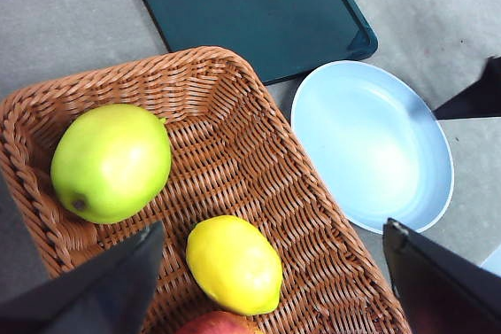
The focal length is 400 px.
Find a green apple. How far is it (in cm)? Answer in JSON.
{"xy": [111, 162], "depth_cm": 25.0}
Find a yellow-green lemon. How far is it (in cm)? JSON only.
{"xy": [233, 264], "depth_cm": 26.6}
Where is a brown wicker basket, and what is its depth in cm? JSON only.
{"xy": [276, 197], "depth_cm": 34.4}
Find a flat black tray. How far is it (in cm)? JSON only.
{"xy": [250, 10], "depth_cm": 45.7}
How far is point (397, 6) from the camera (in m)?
0.58
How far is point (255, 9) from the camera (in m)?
0.46
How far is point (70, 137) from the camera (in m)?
0.25
